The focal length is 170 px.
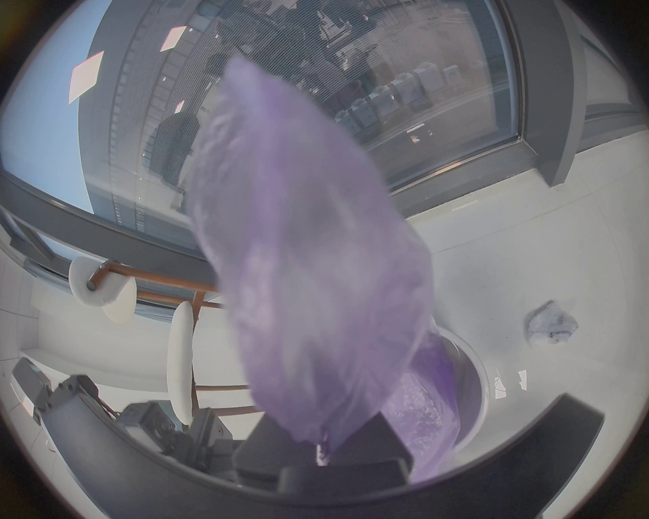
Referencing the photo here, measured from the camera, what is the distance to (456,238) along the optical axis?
0.402 meters

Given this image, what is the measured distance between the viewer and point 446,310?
0.375 m

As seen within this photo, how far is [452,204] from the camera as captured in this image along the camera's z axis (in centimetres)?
42.7

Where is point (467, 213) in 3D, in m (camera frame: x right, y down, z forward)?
(0.402, -0.131, 0.393)

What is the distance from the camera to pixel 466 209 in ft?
1.299

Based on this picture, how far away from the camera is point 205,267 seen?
83.8 centimetres

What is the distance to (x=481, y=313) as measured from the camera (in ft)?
1.044

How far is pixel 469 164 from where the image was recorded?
36.7 cm

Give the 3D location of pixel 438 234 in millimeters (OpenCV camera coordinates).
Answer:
(327, -75, 437)

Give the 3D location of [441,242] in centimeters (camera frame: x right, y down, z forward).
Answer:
(32.7, -5.2, 42.8)

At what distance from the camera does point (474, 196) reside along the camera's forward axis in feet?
1.264

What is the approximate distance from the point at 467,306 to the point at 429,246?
190 millimetres

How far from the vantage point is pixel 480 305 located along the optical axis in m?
0.325
